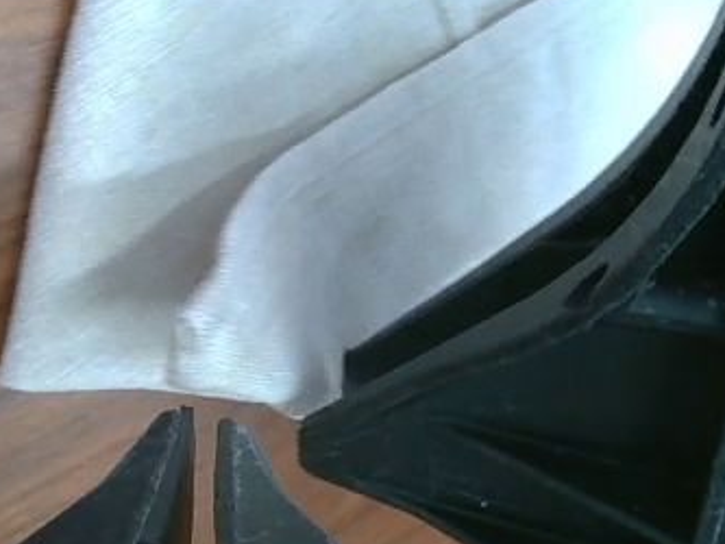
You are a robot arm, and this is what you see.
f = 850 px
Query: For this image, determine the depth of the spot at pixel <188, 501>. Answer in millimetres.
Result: Maybe 100 mm.
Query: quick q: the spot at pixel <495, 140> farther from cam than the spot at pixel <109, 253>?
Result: Yes
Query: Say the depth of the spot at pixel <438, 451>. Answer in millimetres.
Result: Close to 167 mm.
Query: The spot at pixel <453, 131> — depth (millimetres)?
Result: I'd estimate 241 mm.
